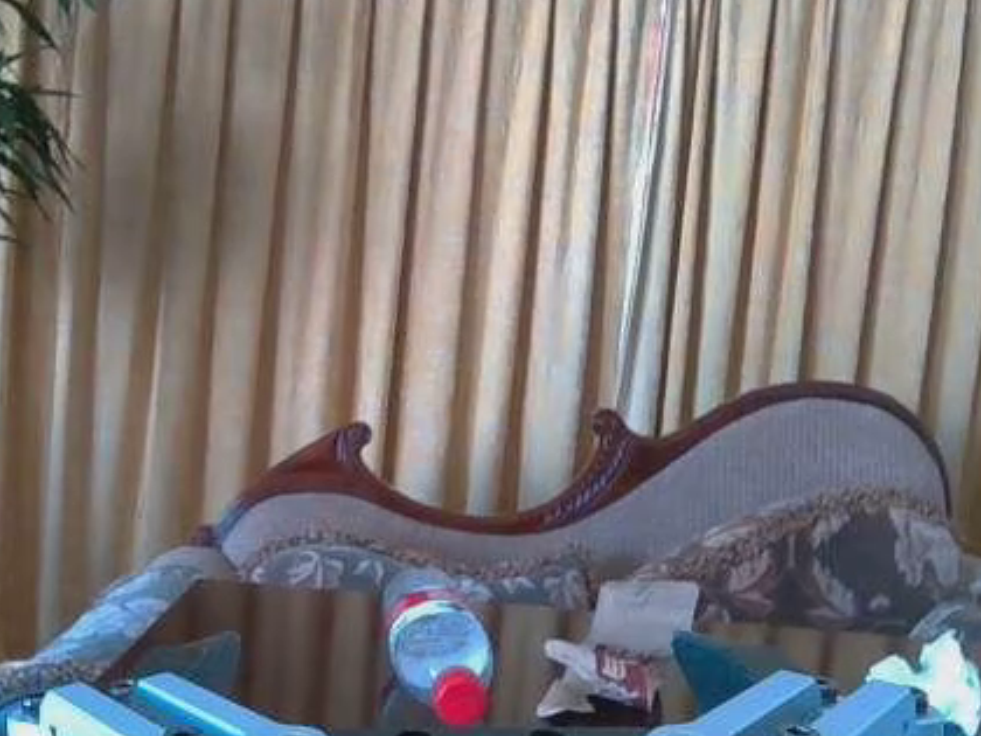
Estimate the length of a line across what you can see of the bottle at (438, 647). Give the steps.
Physical size ≈ 6.9 cm
Edge pixels: (391, 653), (488, 641)
Apparent size = √((488 - 391)² + (653 - 641)²) = 98 px
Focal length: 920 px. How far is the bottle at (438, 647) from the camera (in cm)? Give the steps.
Distance = focal length · physical size / apparent size = 920 · 6.9 / 98 = 64.8 cm
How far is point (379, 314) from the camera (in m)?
2.555
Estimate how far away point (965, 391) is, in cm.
264.0
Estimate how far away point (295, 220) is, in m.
2.546
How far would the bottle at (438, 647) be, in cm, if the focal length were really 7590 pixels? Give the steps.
Distance = focal length · physical size / apparent size = 7590 · 6.9 / 98 = 534.4 cm
